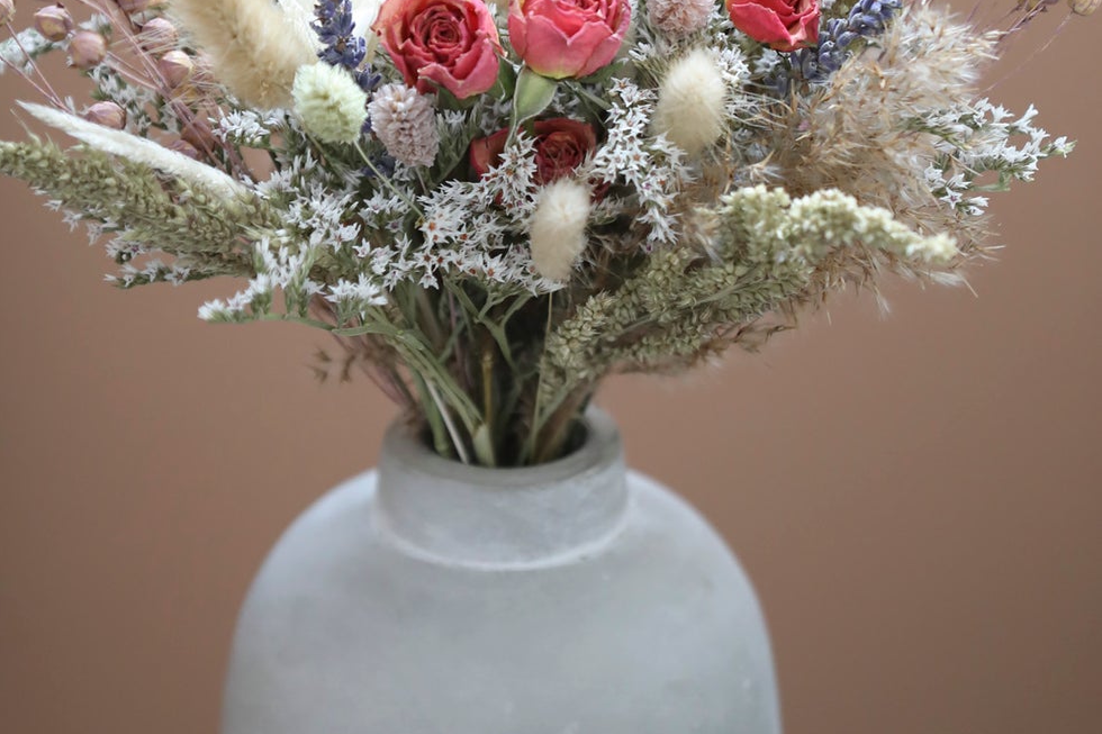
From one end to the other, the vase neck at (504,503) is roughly 0.061 metres.
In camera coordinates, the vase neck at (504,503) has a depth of 0.860 metres.
